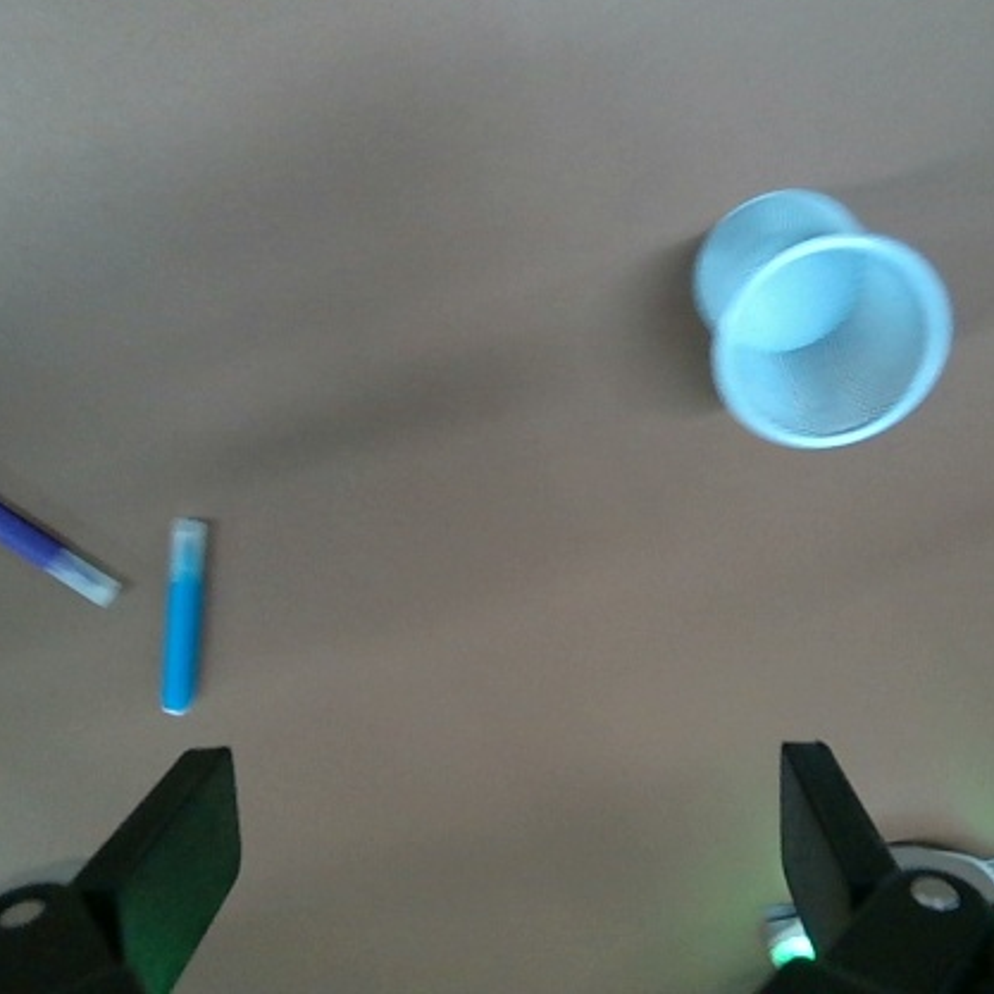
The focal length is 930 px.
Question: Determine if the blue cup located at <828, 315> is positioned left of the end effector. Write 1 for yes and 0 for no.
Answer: 0

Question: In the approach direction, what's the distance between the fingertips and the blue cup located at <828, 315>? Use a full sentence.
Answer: Along where the gripper points, the separation between its tips and the blue cup located at <828, 315> is 29.3cm.

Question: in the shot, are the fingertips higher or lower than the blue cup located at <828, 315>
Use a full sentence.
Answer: The fingertips are lower in the shot.

